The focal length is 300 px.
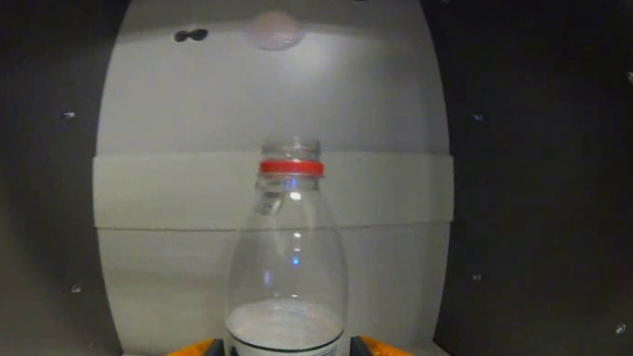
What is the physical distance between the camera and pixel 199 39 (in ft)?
0.85

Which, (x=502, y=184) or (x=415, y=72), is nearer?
(x=502, y=184)

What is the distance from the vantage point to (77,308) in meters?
0.17

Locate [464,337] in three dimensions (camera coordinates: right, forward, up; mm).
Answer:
(153, 226, -174)

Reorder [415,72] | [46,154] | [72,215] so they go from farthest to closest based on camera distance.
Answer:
[415,72] → [72,215] → [46,154]

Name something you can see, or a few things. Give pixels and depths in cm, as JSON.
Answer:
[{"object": "bottle", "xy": [287, 299], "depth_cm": 11.9}]

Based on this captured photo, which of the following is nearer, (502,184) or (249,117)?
(502,184)

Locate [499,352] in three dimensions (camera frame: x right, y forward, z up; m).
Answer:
(0.160, 0.170, -0.159)

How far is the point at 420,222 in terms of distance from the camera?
0.27m

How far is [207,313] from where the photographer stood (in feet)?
0.79

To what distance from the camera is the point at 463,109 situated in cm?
26.4

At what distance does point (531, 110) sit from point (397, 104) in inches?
5.61

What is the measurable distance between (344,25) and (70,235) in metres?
0.36

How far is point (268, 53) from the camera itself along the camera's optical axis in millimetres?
269

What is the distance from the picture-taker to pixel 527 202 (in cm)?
18.0

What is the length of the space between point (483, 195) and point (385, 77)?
0.541 ft

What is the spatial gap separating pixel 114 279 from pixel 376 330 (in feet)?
0.93

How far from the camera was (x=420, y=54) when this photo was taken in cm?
30.1
